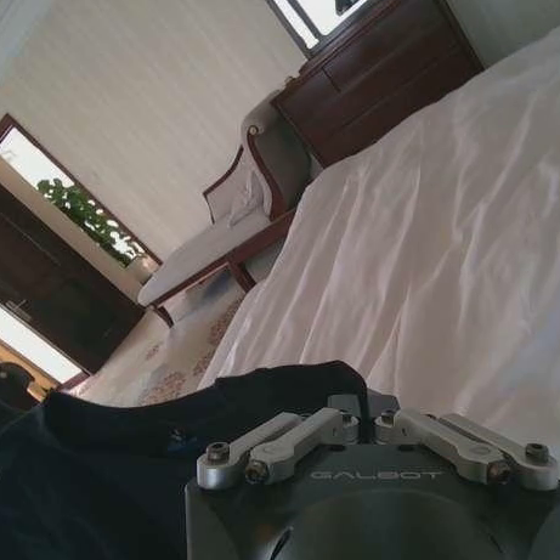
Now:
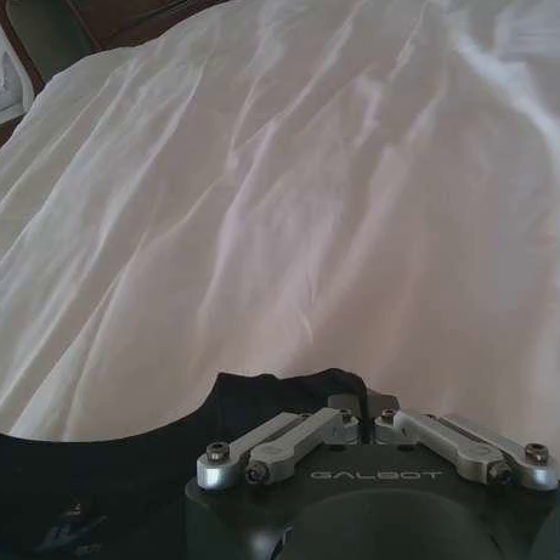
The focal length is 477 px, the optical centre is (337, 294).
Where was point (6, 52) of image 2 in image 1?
[254, 171]
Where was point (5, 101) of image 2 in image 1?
[252, 206]
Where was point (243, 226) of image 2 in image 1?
[475, 275]
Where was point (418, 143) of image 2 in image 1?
out of view
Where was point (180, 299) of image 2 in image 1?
[443, 321]
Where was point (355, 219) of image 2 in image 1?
[549, 263]
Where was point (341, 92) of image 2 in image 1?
[529, 177]
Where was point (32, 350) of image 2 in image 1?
[357, 358]
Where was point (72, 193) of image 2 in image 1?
[351, 268]
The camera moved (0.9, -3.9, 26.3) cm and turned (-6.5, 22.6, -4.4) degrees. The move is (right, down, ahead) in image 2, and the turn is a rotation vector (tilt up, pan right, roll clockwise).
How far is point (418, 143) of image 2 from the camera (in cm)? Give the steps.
In image 1: out of view, so can't triangulate
Depth by eye ≈ 39.5 cm
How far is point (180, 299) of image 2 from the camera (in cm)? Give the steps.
In image 1: (443, 321)
Lens distortion: small
Without the rotation = (443, 321) rotated by (6.5, -22.6, 4.4) degrees = (252, 267)
Disparity in x = 252 - 180 = 72 px
Pixels from centre = 252 - 337 = -85 px
Depth = (focal length × move right - pixels from centre × move ahead) / disparity = (477 × 0.9 - (-85) × 26.3) / 72 = (429.3 - (-2235.5)) / 72 = 2664.8 / 72 = 37.0 cm
